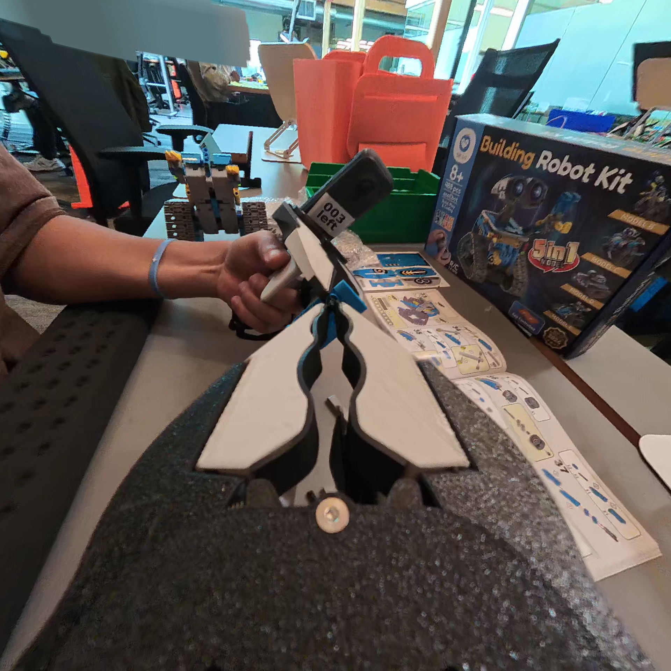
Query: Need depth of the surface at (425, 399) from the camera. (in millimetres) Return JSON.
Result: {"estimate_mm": 80}
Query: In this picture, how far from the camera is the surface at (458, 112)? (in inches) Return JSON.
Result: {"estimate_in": 49.7}
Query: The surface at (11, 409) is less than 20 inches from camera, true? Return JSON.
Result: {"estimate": true}
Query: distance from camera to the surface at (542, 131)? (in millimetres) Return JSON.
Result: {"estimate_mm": 345}
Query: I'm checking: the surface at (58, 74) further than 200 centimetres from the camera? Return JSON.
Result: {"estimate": false}
